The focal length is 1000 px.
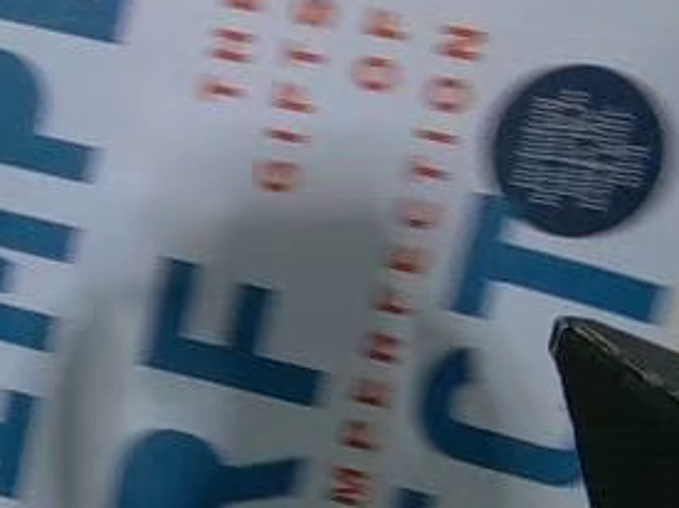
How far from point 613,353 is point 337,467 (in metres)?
0.130

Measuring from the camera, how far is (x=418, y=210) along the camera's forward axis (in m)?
0.219

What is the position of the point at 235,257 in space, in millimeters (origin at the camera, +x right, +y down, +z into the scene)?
(-23, 1, 221)

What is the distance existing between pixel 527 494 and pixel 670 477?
0.454ft

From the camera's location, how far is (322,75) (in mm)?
217

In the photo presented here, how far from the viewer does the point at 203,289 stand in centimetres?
22.1

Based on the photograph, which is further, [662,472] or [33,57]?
[33,57]

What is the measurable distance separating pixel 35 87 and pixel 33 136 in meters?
0.011

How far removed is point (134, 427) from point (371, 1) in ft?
0.353

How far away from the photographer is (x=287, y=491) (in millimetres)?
227

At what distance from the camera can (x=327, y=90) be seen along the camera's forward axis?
0.217 m

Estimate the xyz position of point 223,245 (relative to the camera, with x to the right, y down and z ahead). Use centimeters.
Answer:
(-2.6, -0.2, 22.1)

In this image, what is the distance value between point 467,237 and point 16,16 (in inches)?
4.32

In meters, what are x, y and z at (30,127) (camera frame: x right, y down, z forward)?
(-0.069, -0.028, 0.216)

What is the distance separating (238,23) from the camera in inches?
8.50

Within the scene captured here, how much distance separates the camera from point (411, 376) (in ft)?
0.735

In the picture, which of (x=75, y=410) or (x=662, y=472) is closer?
(x=662, y=472)

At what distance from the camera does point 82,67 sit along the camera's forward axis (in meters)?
0.215

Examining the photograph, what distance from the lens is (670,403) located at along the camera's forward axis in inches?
3.70

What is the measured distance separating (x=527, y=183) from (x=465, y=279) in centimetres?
2.4

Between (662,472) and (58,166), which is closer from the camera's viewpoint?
(662,472)
